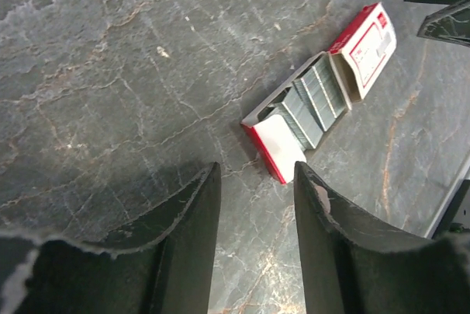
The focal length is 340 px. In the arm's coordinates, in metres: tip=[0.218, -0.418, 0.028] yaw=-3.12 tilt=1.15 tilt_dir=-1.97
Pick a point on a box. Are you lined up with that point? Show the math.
Box: pixel (361, 50)
Spot straight below the gripper: (232, 170)
Gap right in the image ≈ 0.085 m
Gap up in the image ≈ 0.073 m
Image right, in the arm's axes = (cos(yaw), sin(yaw)) = (cos(-3.12), sin(-3.12)) = (-1.000, -0.022)
Image up, in the arm's axes = (-sin(yaw), cos(yaw)) = (0.022, -1.000)
Move = gap right × image right + gap up × image up = 0.085 × (-1.000, -0.022) + 0.073 × (0.022, -1.000) = (-0.083, -0.075) m
Goal = tip + move = (0.218, -0.418) + (-0.083, -0.075) = (0.135, -0.493) m
Length of the move = √((-0.083)² + (-0.075)²) = 0.112 m
Lined up (within 0.02 m)? 0.112 ≥ 0.02, so no
